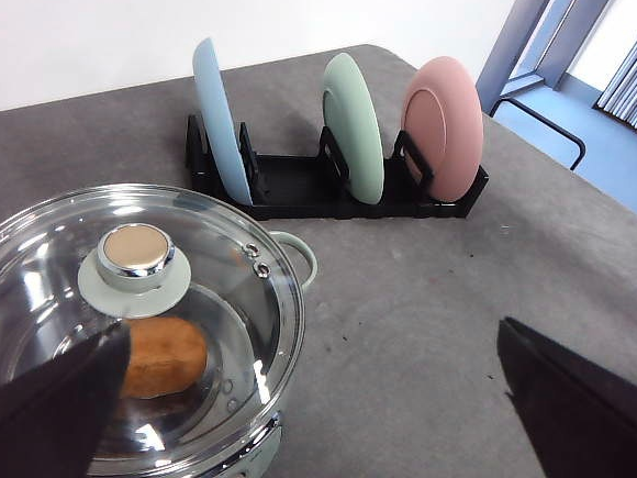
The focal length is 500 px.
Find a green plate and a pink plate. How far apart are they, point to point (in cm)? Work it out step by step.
Green plate: at (353, 141), depth ≈ 59.8 cm
Pink plate: at (444, 128), depth ≈ 64.4 cm
Difference in the image plane ≈ 12.3 cm
Depth difference = 64.4 - 59.8 = 4.6 cm
Total distance = √(difference in the image plane² + depth difference²) = √(12.3² + 4.6²) = 13.1 cm
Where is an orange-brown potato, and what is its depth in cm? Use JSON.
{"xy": [165, 356], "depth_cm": 37.4}
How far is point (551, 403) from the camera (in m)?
0.098
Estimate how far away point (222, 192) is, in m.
0.607
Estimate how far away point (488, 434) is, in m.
0.499
